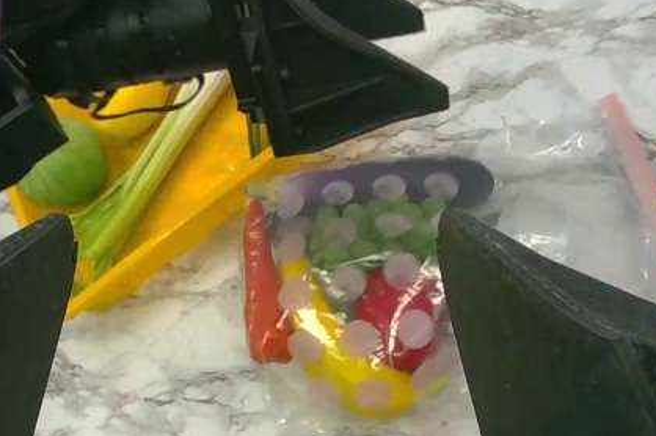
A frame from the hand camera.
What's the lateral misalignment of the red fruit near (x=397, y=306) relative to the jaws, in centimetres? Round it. 9 cm right.
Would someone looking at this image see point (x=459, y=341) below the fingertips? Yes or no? Yes.
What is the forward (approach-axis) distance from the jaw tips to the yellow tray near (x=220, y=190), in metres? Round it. About 0.25 m.
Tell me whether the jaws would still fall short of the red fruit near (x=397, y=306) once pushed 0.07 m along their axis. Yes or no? Yes.
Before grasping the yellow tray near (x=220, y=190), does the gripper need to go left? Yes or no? Yes.
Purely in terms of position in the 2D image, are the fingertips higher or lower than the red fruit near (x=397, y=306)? Higher.
